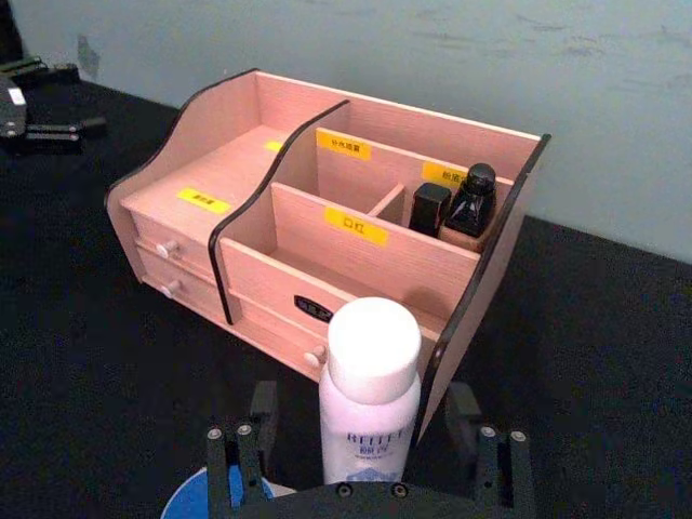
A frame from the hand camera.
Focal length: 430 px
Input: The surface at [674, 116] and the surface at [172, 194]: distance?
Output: ~42.0 centimeters
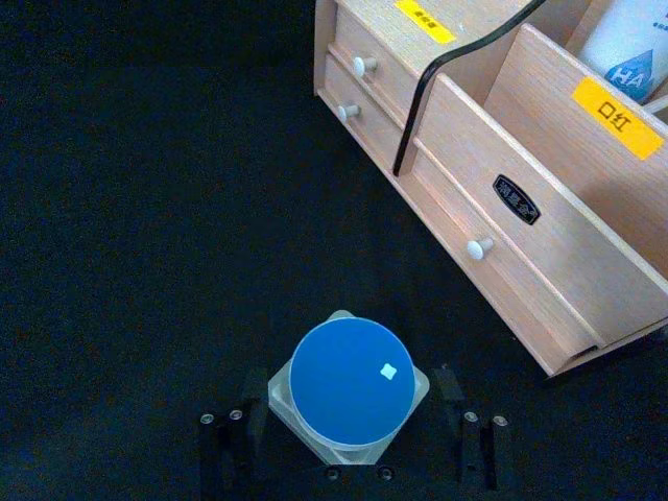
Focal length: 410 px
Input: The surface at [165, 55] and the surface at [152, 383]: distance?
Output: ~28.1 centimeters
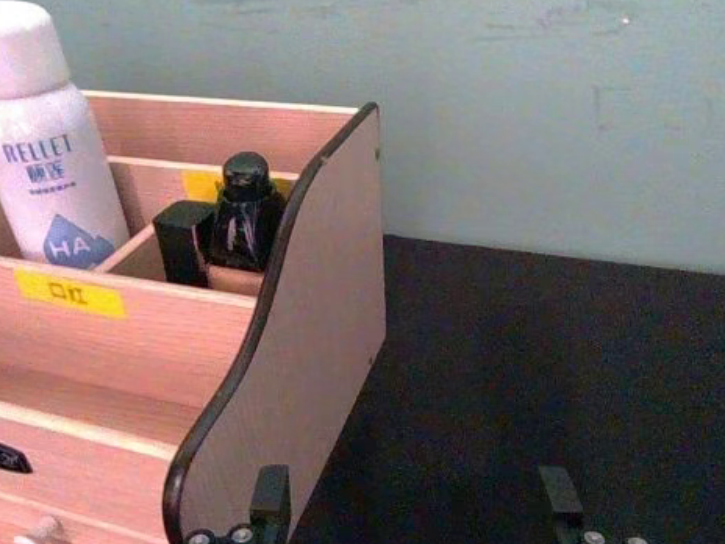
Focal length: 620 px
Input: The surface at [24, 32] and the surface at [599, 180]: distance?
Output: ~32.3 centimeters
